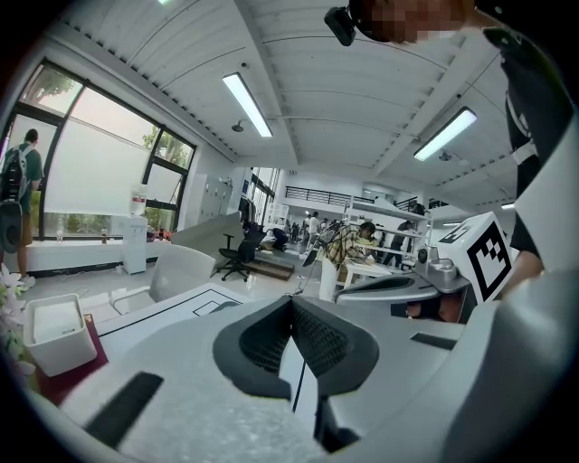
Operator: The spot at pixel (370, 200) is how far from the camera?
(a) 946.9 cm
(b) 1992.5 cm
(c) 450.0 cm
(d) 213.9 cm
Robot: (c)
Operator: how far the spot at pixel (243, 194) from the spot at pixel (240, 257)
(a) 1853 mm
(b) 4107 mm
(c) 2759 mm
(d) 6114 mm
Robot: (c)
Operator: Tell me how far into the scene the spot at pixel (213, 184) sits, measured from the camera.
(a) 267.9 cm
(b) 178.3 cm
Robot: (a)
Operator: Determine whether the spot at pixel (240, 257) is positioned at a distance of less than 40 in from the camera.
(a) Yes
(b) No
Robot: (b)
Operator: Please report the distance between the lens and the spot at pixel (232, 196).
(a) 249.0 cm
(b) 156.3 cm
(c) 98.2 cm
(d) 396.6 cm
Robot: (d)
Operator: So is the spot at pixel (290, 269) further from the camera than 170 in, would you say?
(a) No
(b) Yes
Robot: (a)
